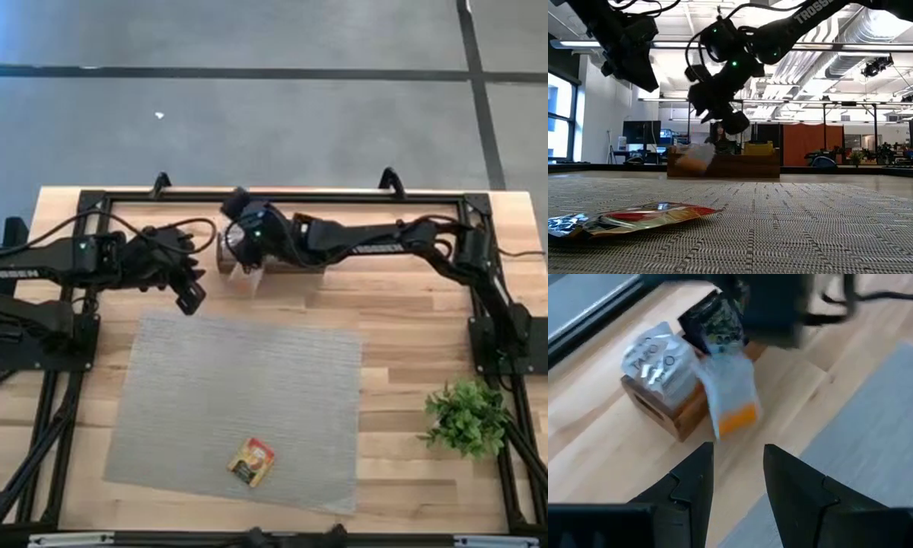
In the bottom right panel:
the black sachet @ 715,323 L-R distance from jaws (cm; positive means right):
-1.7
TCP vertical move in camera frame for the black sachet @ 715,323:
up
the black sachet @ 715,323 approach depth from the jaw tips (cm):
19.5
